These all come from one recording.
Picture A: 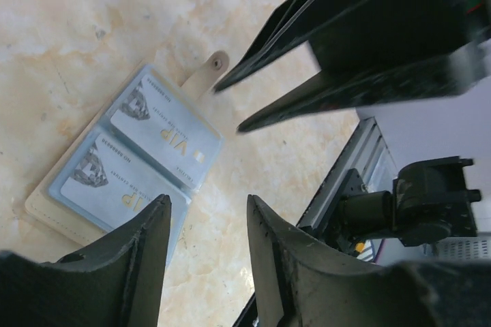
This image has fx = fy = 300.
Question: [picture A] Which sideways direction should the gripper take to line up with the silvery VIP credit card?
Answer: Left.

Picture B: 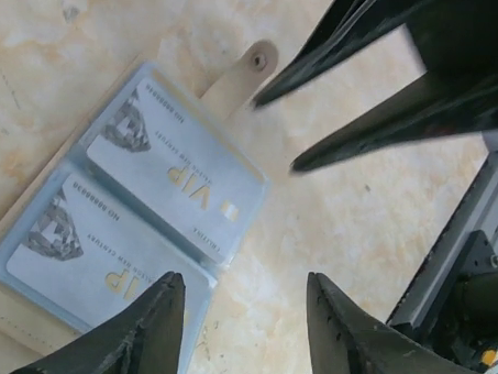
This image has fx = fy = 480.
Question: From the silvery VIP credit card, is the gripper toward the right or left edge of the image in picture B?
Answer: Right.

